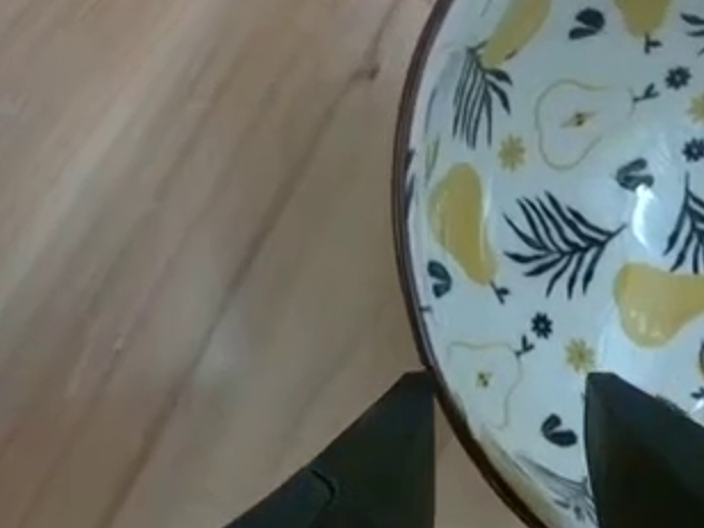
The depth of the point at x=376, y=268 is 16 centimetres.
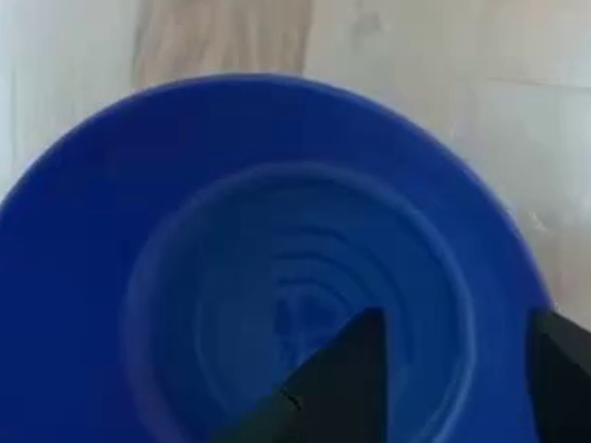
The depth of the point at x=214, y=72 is 16 centimetres.
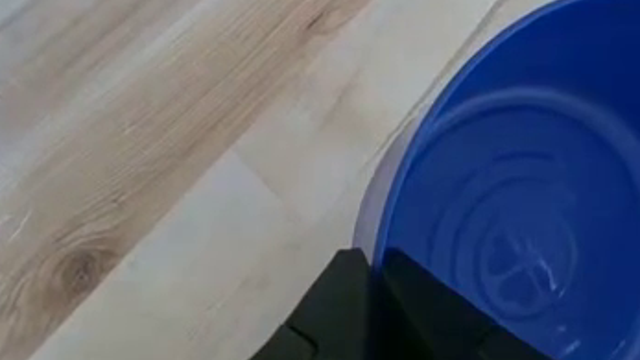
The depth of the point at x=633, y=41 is 14 centimetres.
